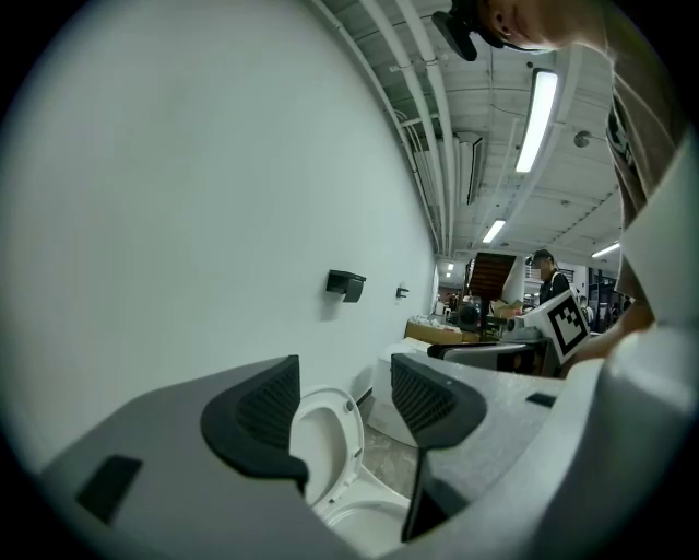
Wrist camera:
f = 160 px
Of the spot at pixel (376, 292) and the spot at pixel (339, 131), the more distant from the viewpoint is the spot at pixel (376, 292).
In this image, the depth of the spot at pixel (237, 198) is roughly 15 inches.
The spot at pixel (357, 288) appears at a camera distance of 31 inches.
Of the spot at pixel (468, 283) and the spot at pixel (436, 219), the one nearer the lens is the spot at pixel (436, 219).
